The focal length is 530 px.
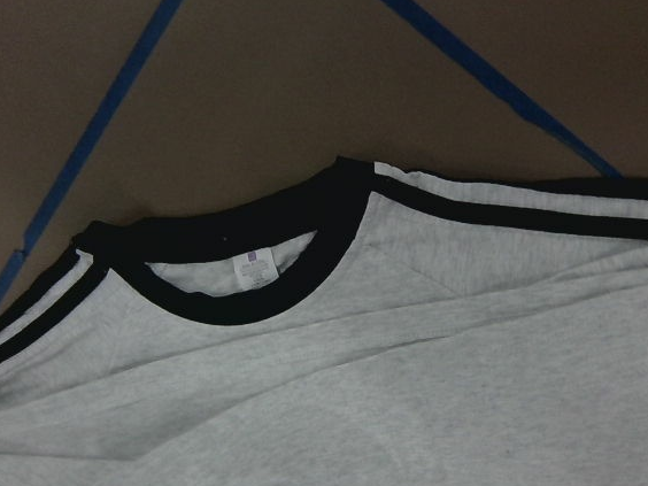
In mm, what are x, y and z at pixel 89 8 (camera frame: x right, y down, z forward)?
(-136, -136, 306)

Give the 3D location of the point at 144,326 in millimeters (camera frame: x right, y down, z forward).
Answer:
(-117, 54, 347)

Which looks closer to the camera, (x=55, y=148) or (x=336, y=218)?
(x=336, y=218)

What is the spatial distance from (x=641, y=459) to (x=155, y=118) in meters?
0.346

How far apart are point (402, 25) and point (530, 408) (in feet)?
0.750

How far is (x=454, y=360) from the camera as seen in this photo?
0.314 meters

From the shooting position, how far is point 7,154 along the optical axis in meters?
0.336

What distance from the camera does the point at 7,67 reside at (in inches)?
12.70

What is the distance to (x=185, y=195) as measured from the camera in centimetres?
32.1

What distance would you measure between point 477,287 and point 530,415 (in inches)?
3.29

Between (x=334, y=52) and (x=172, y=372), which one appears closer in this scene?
(x=334, y=52)

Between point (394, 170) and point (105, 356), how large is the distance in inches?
8.97

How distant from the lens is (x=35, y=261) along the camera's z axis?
1.150ft

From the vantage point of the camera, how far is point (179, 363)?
0.347 m

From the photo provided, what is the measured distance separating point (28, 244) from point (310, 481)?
0.241m

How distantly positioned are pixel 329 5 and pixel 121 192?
0.167 m

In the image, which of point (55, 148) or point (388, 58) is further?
point (55, 148)

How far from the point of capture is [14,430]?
0.384m

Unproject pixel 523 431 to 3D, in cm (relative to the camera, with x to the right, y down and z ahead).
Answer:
(11.8, 11.2, 31.6)

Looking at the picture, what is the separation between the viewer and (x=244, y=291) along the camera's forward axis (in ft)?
1.070

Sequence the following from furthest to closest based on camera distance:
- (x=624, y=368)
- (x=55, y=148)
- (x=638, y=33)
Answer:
(x=55, y=148) → (x=624, y=368) → (x=638, y=33)

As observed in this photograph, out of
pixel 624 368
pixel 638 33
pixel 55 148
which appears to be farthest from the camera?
pixel 55 148

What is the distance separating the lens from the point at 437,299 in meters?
0.308
